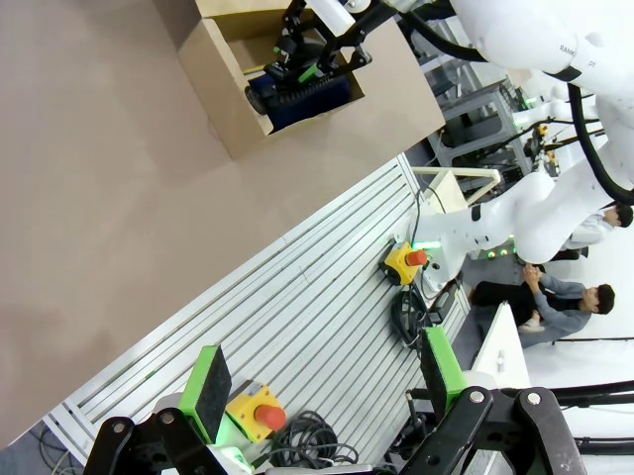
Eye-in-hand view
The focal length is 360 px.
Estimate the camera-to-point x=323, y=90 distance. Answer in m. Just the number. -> 0.520
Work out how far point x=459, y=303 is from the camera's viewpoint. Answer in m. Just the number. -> 1.076
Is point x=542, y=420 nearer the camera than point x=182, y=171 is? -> yes
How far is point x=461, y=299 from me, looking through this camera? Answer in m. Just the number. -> 1.093
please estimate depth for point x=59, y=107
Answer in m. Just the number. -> 0.323
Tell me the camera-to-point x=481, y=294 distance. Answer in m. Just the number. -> 2.481
